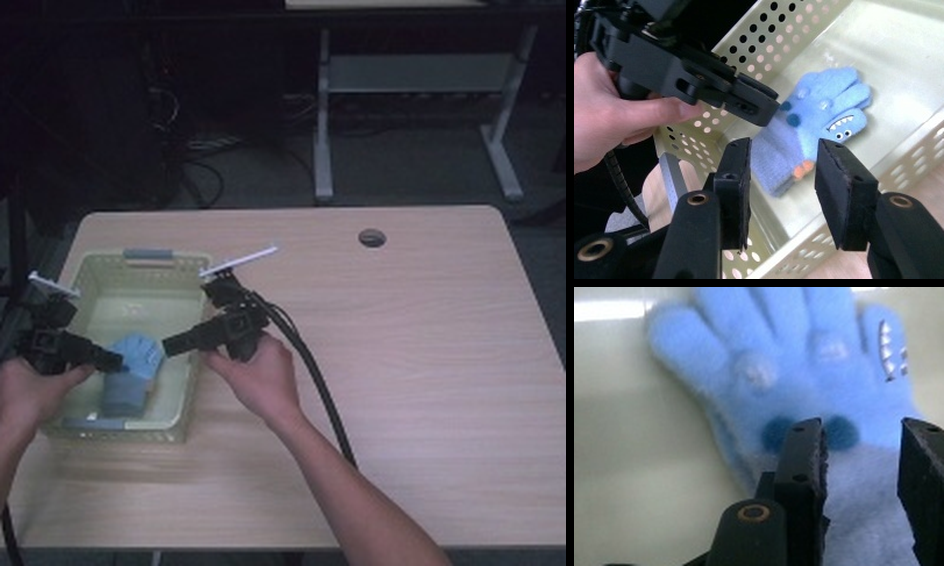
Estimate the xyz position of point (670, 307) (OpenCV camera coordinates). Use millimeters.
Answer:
(-28, -39, 136)

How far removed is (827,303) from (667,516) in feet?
0.308

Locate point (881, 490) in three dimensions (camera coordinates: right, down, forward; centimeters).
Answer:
(4.1, 2.2, 12.7)

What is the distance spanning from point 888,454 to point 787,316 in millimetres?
59

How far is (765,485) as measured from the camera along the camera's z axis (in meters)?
0.083

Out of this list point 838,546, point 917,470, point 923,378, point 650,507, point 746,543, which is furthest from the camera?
point 923,378

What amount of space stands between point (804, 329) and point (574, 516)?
9.6 centimetres

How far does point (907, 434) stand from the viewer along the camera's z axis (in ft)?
0.301

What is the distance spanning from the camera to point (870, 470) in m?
0.128

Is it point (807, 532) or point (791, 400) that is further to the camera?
point (791, 400)

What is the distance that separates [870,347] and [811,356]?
26 mm

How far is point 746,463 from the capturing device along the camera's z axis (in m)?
0.124

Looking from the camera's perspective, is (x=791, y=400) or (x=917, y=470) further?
(x=791, y=400)

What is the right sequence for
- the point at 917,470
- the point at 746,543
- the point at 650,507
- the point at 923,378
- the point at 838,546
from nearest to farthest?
the point at 746,543, the point at 917,470, the point at 838,546, the point at 650,507, the point at 923,378

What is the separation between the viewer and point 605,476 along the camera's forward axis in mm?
138

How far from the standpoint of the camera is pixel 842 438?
127 mm

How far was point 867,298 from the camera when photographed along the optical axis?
0.165 metres

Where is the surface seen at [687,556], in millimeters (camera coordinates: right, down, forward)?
(-24, 45, 143)

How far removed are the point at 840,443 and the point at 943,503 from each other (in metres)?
0.059

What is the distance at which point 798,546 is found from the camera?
7.6cm

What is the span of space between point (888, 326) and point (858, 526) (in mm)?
77

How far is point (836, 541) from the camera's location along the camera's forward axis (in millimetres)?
120

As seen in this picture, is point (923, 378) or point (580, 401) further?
point (923, 378)
